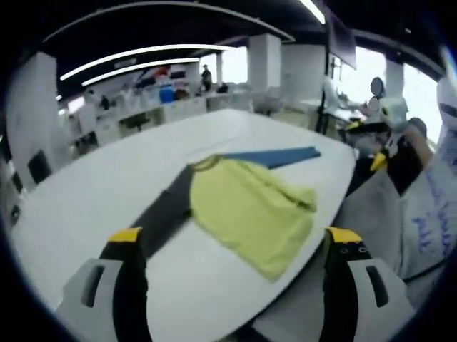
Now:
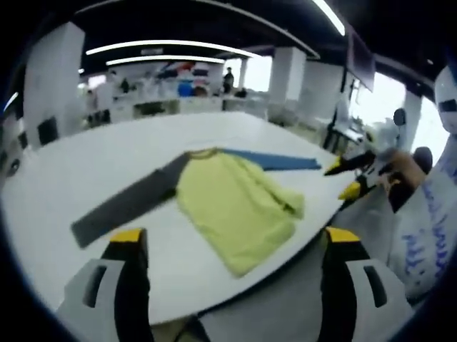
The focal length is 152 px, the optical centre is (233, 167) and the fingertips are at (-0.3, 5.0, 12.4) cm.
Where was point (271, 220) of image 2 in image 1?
[289, 220]
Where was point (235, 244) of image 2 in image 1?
[264, 250]
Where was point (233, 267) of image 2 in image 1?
[268, 272]
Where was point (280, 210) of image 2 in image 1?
[294, 208]
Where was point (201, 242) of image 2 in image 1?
[231, 257]
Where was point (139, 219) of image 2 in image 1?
[163, 248]
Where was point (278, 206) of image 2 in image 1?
[292, 205]
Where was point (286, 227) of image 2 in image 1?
[305, 223]
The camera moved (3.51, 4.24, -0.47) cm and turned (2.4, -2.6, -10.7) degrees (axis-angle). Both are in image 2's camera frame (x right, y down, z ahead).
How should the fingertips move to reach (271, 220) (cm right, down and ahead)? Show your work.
In image 1: (289, 220)
Lens distortion: too large to triangulate
Depth ~ 31.5 cm
Right of the camera ~ 8.4 cm
Down from the camera ~ 11.8 cm
Offset = (right, down, depth) - fingertips = (8.4, 11.8, 31.5) - (-0.3, 5.0, 12.4) = (8.7, 6.8, 19.1) cm
Would closing now pinch that exact spot? no
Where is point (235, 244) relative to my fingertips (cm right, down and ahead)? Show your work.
In image 1: (264, 250)
Lens distortion: noticeable, but triangulation still works here
Corrected for the turn = (264, 250) rotated by (-2.4, 2.6, 10.7) degrees = (255, 264)
Disparity in x = 255 - 235 = 20 px
Pixels from centre = 255 - 233 = 22 px
Depth = (focal length * move right - pixels from centre * move ahead) / disparity = (152 * 3.51 - 22 * (-0.47)) / 20 = (533.52 - (-10.34)) / 20 = 543.86 / 20 = 27.2 cm
Right of the camera ~ 0.4 cm
Down from the camera ~ 15.1 cm
Offset = (right, down, depth) - fingertips = (0.4, 15.1, 27.2) - (-0.3, 5.0, 12.4) = (0.7, 10.1, 14.8) cm
Would closing now pinch that exact spot? no
